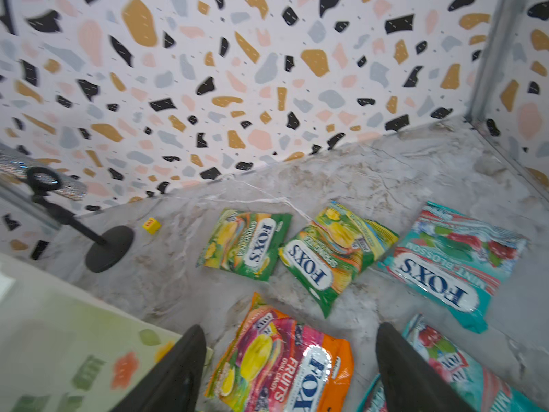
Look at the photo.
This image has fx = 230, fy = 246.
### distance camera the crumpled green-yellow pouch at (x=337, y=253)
35.2cm

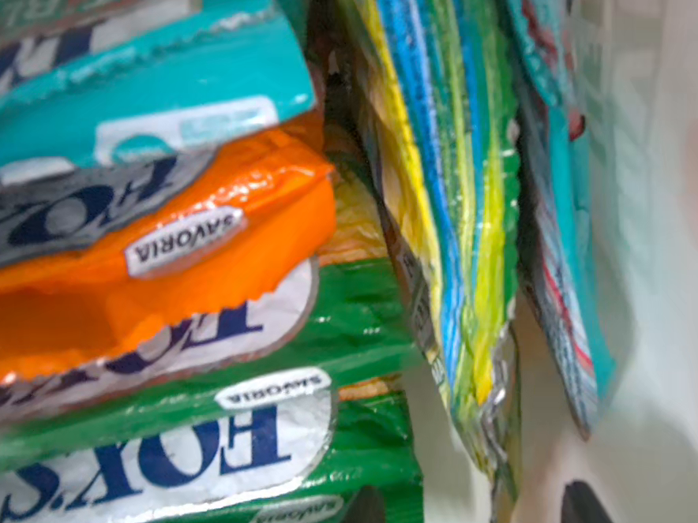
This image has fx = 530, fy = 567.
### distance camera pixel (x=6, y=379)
12.1cm

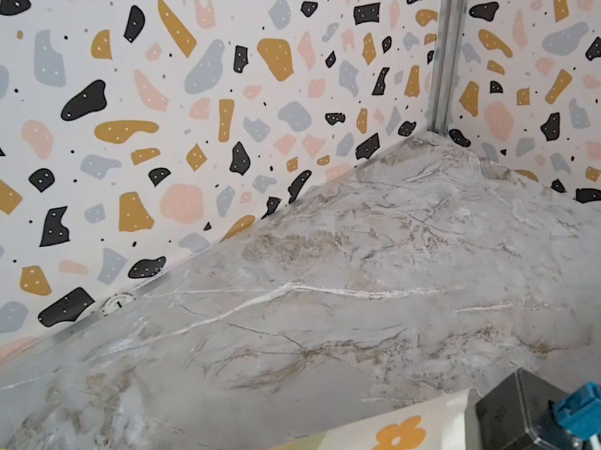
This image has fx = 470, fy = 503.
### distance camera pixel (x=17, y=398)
48.2cm

